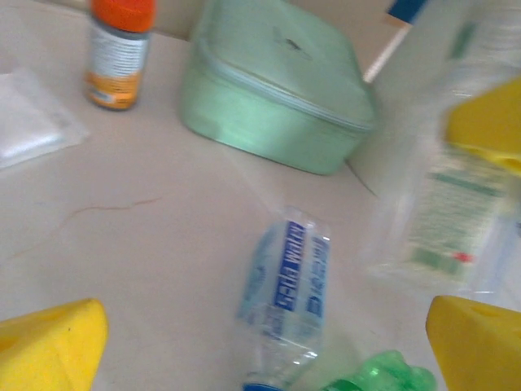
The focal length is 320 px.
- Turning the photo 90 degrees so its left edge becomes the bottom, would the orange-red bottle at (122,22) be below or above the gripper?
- below
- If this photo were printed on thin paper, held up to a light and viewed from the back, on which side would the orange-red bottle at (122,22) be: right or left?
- right
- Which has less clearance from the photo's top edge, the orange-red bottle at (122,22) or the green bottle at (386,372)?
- the orange-red bottle
